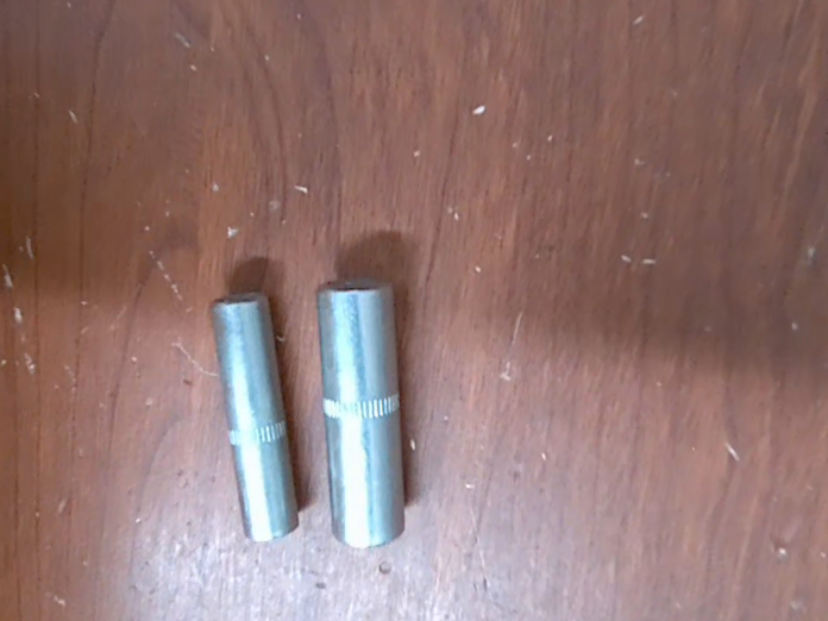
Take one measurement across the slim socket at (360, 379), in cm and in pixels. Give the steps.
Actual size ≈ 4.8 cm
Edges: (354, 280), (370, 546)
Apparent size = √((370 - 354)² + (546 - 280)²) = 266 px
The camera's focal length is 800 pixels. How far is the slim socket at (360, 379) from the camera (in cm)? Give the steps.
Depth = focal length × actual size / apparent size = 800 × 4.8 / 266 = 14.4 cm
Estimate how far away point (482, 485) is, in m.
0.16
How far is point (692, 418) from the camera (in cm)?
14.8
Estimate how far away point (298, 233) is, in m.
0.16
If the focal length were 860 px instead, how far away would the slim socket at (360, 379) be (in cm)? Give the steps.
Depth = focal length × actual size / apparent size = 860 × 4.8 / 266 = 15.5 cm
